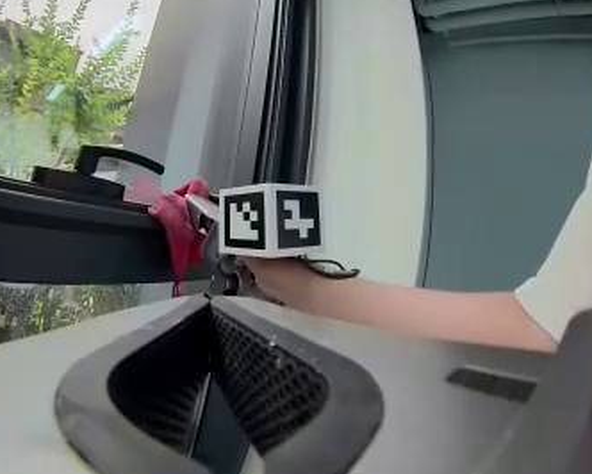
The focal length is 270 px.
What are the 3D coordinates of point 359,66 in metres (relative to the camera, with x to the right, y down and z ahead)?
(0.152, -0.339, 0.502)

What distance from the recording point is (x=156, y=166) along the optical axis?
0.33 meters

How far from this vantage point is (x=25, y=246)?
0.18 metres

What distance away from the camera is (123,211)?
264 millimetres

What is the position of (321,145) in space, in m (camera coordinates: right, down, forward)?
(0.059, -0.184, 0.545)

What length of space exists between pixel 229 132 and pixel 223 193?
365 millimetres

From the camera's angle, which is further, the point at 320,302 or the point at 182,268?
the point at 182,268

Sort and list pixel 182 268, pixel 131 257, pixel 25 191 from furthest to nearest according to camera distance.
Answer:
pixel 182 268 > pixel 131 257 > pixel 25 191

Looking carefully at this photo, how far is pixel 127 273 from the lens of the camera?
0.29 metres

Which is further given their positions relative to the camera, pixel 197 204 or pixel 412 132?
pixel 412 132

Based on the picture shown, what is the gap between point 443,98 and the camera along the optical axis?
66.02 inches

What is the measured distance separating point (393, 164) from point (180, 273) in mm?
399

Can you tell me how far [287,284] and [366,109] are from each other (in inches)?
15.63

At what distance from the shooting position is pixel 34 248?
18.5 centimetres

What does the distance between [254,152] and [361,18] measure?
1.291 feet

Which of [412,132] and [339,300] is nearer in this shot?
[339,300]

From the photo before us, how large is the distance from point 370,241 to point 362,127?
0.701 ft

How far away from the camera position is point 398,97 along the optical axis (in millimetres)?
474

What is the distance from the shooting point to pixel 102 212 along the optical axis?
0.24m

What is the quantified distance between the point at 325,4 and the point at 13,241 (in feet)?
2.53

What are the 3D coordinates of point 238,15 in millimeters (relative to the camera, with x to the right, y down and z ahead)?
(-117, -578, 542)

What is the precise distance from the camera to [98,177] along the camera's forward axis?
254 millimetres

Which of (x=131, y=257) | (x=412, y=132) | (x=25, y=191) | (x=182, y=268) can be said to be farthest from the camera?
(x=412, y=132)
